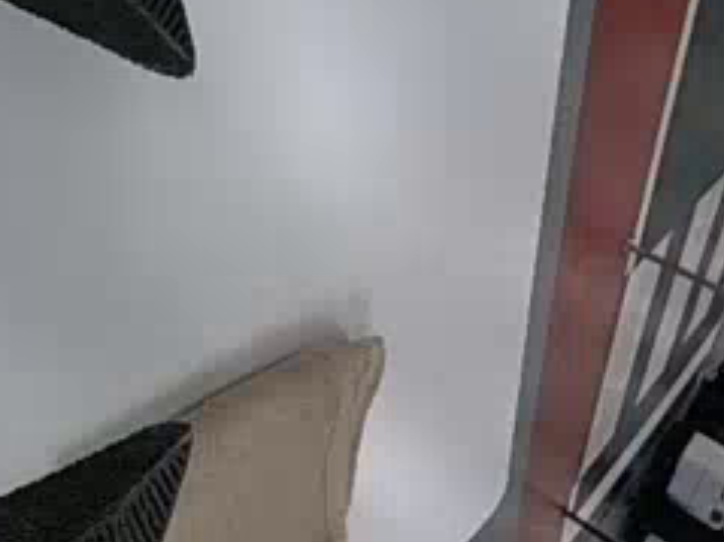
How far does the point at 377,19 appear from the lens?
33.0cm

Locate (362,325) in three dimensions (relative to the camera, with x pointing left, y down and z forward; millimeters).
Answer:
(-2, 36, 444)

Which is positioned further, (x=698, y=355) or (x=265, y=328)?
(x=698, y=355)

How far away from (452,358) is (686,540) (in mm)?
8273

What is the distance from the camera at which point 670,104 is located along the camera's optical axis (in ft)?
9.74

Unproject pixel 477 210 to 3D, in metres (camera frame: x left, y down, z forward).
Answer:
(-0.085, -0.044, 0.471)

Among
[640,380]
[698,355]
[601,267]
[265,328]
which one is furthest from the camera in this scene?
[698,355]

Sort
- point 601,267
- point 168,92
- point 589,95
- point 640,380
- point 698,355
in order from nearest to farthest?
point 168,92 < point 589,95 < point 601,267 < point 640,380 < point 698,355

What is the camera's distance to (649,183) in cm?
325.2

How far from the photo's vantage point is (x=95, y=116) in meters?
0.27

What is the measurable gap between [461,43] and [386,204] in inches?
4.15

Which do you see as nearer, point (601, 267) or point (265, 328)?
point (265, 328)

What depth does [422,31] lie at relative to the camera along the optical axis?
35.2 centimetres

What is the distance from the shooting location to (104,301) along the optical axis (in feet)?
1.01

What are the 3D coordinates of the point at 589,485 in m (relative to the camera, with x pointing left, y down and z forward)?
(-1.967, 1.868, 5.508)

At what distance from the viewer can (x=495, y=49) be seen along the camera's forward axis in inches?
15.70

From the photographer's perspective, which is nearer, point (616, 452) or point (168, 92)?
point (168, 92)

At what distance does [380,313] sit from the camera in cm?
45.2

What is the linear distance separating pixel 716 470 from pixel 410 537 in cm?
800.2

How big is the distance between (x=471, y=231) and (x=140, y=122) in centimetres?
26.3

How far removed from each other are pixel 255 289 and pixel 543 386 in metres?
3.28

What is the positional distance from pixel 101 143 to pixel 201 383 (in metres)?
0.15

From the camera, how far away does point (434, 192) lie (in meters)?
0.43
